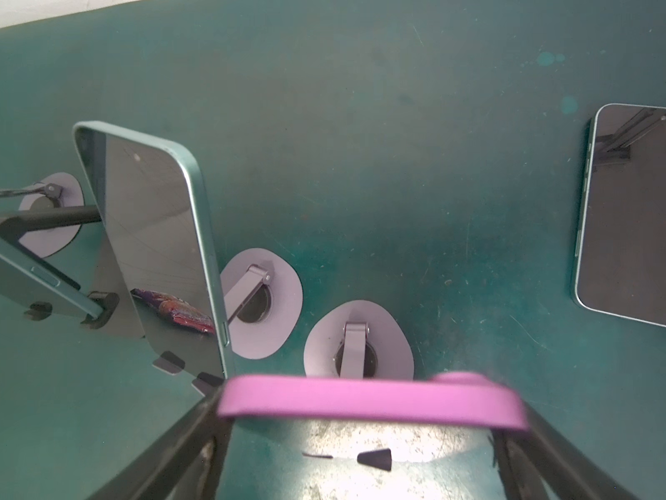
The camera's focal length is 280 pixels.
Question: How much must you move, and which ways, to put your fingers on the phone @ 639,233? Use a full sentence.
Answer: Along the gripper's own axes, the phone @ 639,233 is offset from the fingertips by 7.8 inches to the right, 0.1 inches up and 4.5 inches forward.

